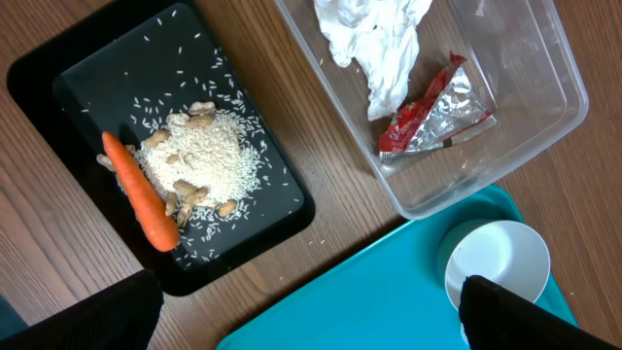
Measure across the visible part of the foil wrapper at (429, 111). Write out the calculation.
Actual size ≈ 10.8 cm
Edges: (380, 137), (474, 89)
Size in pixels = sqrt((474 - 380)^2 + (137 - 89)^2) = 106 px
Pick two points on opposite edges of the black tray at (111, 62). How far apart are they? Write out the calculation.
Actual size ≈ 27.6 cm
Edges: (85, 19), (234, 266)
Size in pixels = sqrt((234 - 85)^2 + (266 - 19)^2) = 288 px
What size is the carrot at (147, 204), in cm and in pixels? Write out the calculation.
Actual size ≈ 12.8 cm
Edges: (114, 136), (170, 249)
Size in pixels = sqrt((170 - 114)^2 + (249 - 136)^2) = 126 px
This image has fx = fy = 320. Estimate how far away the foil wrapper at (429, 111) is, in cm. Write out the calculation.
Depth = focal length * actual size / size in pixels = 320 * 10.8 / 106 = 32.6 cm
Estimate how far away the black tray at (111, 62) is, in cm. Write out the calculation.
Depth = focal length * actual size / size in pixels = 320 * 27.6 / 288 = 30.7 cm
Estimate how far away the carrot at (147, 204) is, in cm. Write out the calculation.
Depth = focal length * actual size / size in pixels = 320 * 12.8 / 126 = 32.5 cm
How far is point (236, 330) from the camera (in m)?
0.37
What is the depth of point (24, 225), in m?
0.34
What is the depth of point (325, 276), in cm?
37.2
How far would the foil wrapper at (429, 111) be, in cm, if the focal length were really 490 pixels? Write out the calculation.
Depth = focal length * actual size / size in pixels = 490 * 10.8 / 106 = 49.9 cm
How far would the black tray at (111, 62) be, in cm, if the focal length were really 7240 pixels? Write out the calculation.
Depth = focal length * actual size / size in pixels = 7240 * 27.6 / 288 = 693.8 cm
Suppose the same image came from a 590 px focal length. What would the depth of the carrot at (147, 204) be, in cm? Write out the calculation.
Depth = focal length * actual size / size in pixels = 590 * 12.8 / 126 = 59.9 cm
